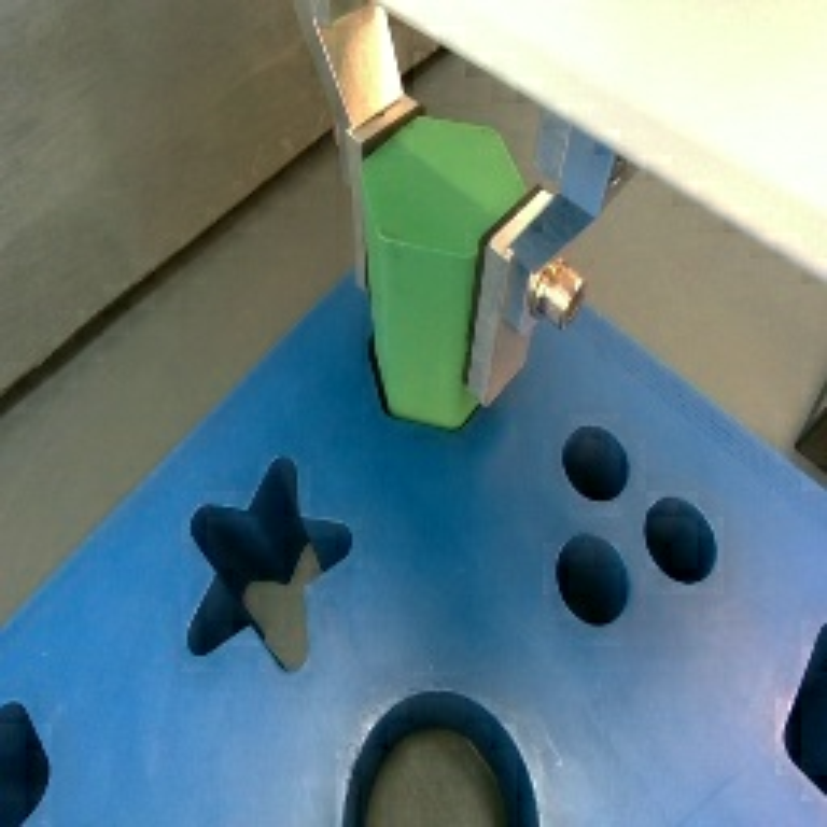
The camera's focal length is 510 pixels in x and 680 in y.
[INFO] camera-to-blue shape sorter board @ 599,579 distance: 5.8 inches.
